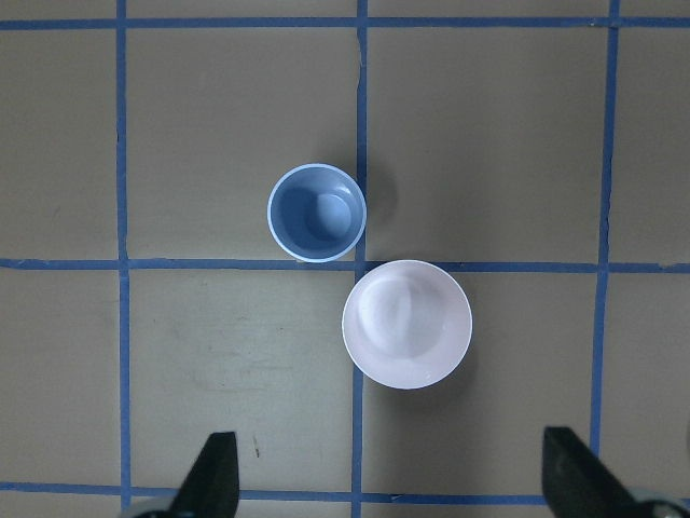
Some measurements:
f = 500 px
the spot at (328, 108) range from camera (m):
0.496
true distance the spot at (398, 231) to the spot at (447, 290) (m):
0.077
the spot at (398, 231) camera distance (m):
0.500
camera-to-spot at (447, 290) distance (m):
0.475
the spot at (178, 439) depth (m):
0.517
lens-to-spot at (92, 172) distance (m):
0.505
